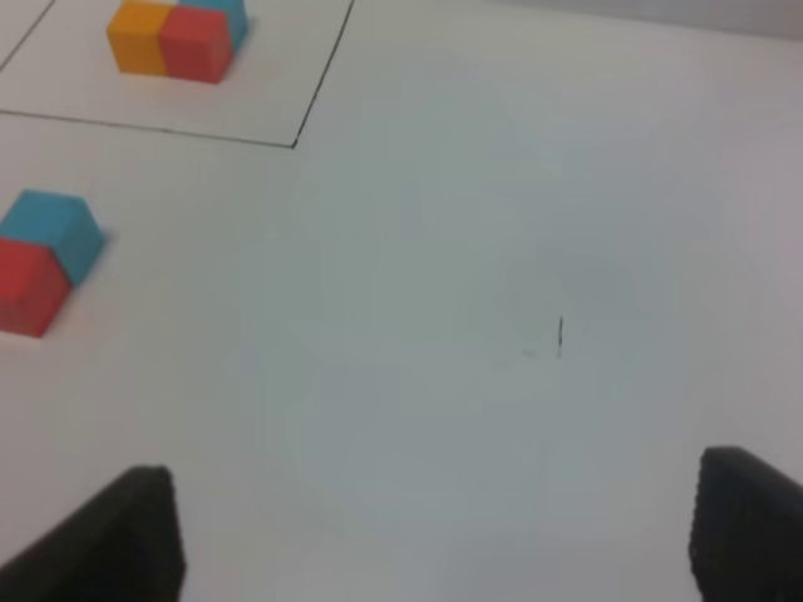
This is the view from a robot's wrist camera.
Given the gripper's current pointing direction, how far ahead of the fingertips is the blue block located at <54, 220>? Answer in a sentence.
Counting only the direction the gripper points, the blue block located at <54, 220> is ahead of the jaw tips by 357 mm.
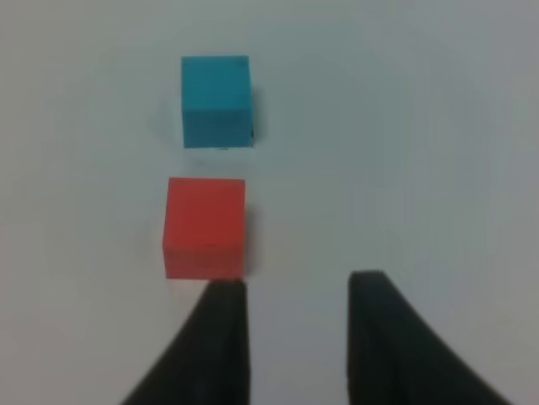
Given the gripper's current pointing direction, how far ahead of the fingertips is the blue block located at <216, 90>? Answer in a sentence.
Counting only the direction the gripper points, the blue block located at <216, 90> is ahead of the jaw tips by 288 mm.
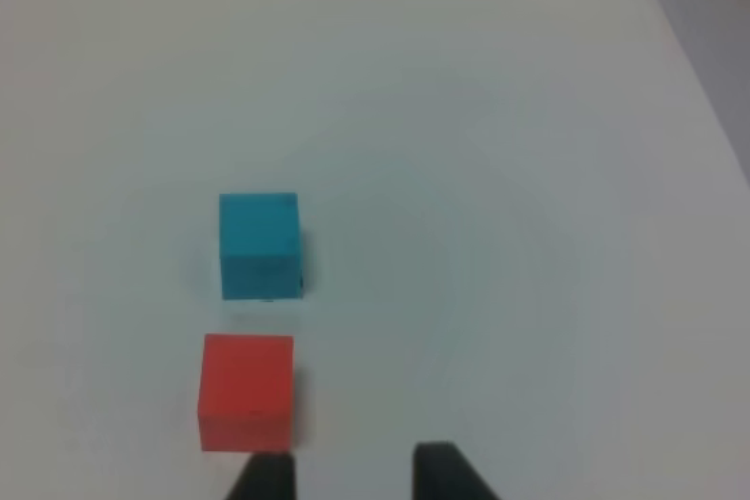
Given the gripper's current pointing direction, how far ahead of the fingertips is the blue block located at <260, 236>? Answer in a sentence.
Counting only the direction the gripper points, the blue block located at <260, 236> is ahead of the jaw tips by 286 mm.
